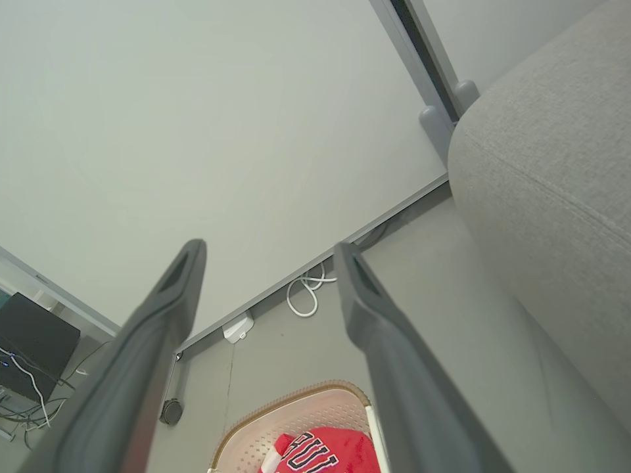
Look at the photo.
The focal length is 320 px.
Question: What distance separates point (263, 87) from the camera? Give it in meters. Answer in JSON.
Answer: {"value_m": 0.603}

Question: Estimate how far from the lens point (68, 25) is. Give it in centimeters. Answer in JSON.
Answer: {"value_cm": 48.9}

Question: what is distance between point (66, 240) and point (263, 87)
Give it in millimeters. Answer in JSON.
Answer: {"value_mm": 594}

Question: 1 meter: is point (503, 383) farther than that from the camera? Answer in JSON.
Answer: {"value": false}

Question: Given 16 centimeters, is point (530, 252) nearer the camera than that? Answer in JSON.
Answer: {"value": false}

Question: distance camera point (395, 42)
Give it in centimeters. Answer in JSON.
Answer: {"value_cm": 60.4}

